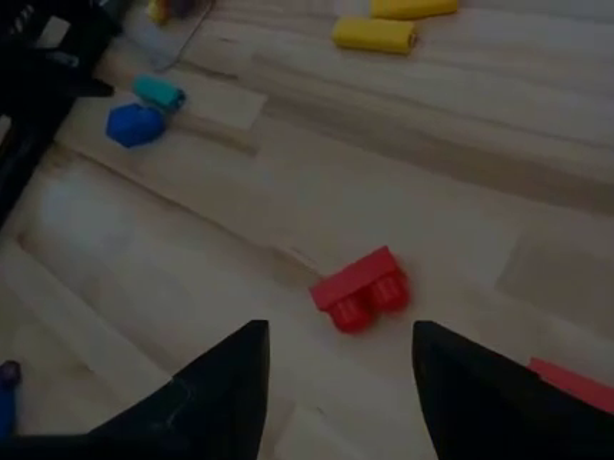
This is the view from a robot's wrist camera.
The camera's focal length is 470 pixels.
Prompt: If you removed whichever of the red block @ (364, 290) or the blue block @ (136, 126) is further left in the image, which would remain?
Response: the red block

Prompt: With y growing downward, would a filter keeping objects whose y is smaller than the y of the blue block @ (136, 126) keep the red block @ (364, 290)?
Response: no

Prompt: Sweeping your eyes across the image from left to right, which do you reach first, the blue block @ (136, 126) or the red block @ (364, 290)?
Response: the blue block

Prompt: In a coordinate system for this image where y increases upward, would the blue block @ (136, 126) get a lower y value than the red block @ (364, 290)?
Response: no

